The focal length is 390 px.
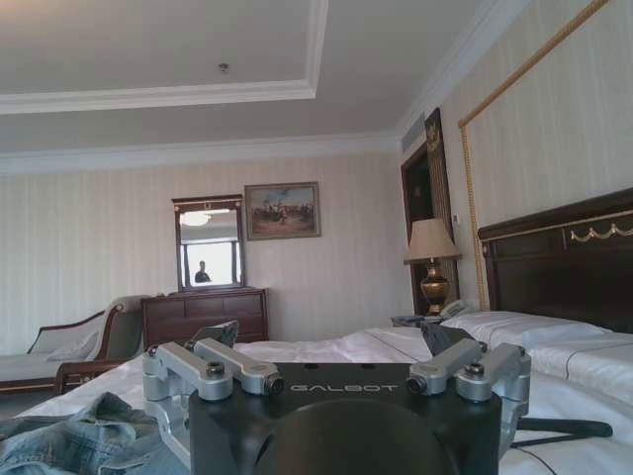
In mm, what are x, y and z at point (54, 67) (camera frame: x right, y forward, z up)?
(-1880, 2812, 1257)

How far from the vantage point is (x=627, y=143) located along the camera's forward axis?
1480 mm

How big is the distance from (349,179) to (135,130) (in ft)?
7.355

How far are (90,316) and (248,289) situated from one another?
177.6 centimetres

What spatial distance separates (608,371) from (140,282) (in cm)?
402.1

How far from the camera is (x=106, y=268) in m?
4.082

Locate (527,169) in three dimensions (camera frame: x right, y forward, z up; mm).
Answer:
(1175, 2090, 378)

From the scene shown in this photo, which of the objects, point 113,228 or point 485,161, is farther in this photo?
point 113,228

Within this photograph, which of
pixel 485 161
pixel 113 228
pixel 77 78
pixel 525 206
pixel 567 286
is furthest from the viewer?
pixel 113 228

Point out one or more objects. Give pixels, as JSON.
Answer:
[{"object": "clothes hanger", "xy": [564, 428]}]

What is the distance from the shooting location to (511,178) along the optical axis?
2232 millimetres

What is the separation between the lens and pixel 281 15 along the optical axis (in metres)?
2.474

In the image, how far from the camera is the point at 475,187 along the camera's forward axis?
2.686 meters

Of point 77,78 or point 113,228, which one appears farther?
point 113,228

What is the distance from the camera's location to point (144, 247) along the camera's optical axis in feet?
13.544

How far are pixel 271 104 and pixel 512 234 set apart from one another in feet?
7.498

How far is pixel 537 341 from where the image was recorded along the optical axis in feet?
5.054

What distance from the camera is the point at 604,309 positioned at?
158.8cm
